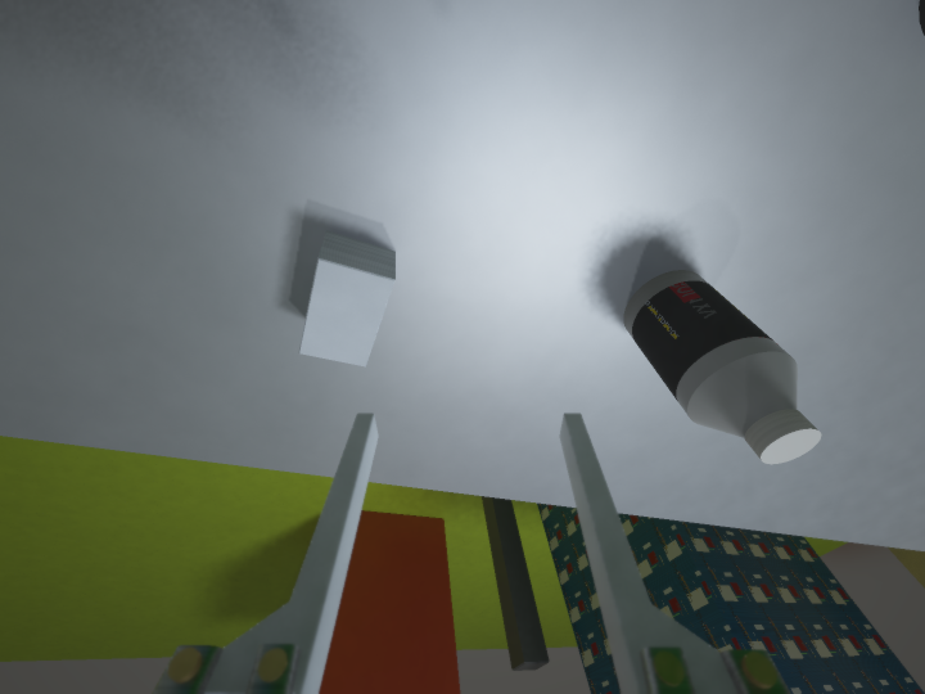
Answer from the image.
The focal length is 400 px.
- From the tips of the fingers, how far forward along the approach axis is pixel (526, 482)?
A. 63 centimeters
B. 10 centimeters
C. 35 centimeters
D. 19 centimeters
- D. 19 centimeters
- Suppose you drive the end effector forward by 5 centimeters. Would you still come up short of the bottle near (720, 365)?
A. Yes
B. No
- A. Yes
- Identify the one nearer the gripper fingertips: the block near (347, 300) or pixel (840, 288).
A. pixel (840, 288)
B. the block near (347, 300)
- B. the block near (347, 300)
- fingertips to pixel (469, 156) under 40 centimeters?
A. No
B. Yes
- B. Yes
